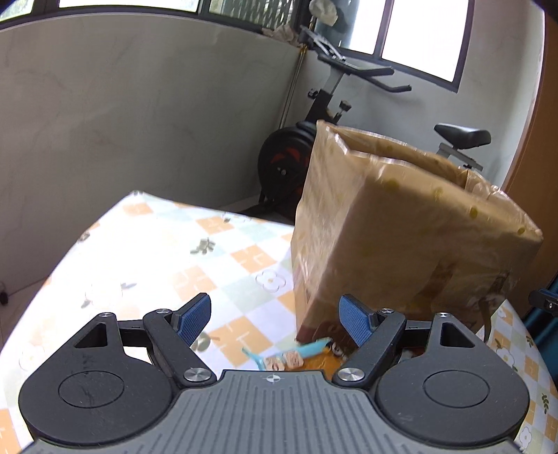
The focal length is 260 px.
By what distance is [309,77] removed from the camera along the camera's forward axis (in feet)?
4.336

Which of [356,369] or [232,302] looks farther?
[232,302]

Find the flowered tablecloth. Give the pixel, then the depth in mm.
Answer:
[167,258], 353 mm

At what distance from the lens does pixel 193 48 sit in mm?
834

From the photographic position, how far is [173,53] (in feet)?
2.580

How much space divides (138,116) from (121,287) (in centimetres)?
82.9

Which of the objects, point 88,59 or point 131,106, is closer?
point 88,59

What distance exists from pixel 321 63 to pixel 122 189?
4.070 feet

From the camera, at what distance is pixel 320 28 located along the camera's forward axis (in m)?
1.297

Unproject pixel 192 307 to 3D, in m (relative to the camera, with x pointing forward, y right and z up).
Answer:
(0.112, -0.038, -0.033)

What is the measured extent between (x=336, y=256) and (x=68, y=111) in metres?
0.953

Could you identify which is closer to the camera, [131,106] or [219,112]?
[131,106]

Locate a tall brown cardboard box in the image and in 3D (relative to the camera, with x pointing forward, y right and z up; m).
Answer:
(401, 238), at (0.194, 0.101, -0.002)

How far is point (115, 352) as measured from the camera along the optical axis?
0.202 feet

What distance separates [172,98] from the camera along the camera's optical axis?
2.976ft

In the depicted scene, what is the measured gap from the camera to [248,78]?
1.139 metres

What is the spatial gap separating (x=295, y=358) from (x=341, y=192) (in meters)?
0.153

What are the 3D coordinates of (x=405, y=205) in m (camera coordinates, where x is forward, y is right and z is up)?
(0.177, 0.096, 0.023)

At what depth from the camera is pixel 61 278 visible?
0.867 ft
